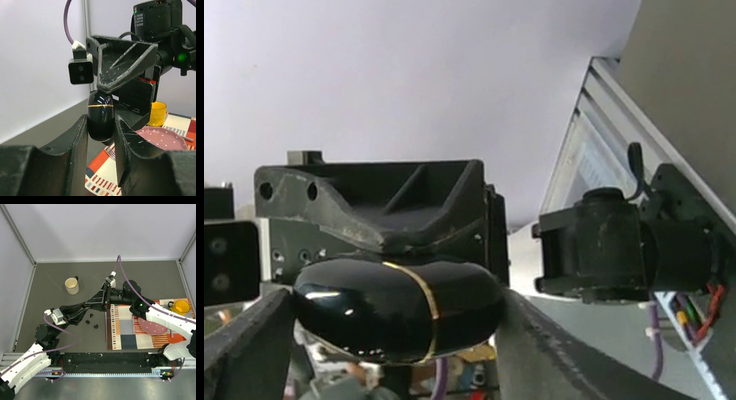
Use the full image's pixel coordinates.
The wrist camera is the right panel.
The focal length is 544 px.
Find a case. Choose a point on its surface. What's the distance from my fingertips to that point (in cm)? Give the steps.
Where the fingertips would meet: at (394, 297), depth: about 14.9 cm
Case: at (398, 306), depth: about 12.1 cm
Ahead = object depth - fingertip depth = 12.1 - 14.9 = -2.8 cm
Right of the fingertips: about 0.1 cm
Down from the fingertips: about -0.2 cm
Total distance = sqrt(ahead^2 + right^2 + down^2) = sqrt((-2.8)^2 + 0.1^2 + (-0.2)^2) = 2.8 cm
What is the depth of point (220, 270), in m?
0.262
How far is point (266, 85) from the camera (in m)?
0.647
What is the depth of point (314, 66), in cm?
64.0
